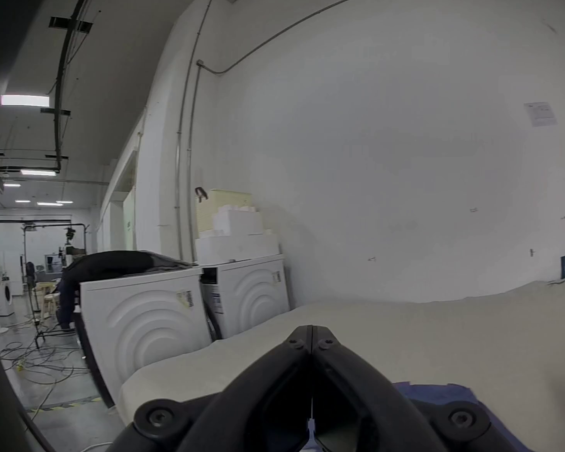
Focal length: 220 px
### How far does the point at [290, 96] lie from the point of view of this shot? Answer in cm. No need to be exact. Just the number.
164

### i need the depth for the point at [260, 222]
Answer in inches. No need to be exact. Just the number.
58

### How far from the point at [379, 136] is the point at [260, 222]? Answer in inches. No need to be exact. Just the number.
38

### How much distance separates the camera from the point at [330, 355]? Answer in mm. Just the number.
76

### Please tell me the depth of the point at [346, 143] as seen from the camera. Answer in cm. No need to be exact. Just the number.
134

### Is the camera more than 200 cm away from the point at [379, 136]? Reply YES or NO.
NO

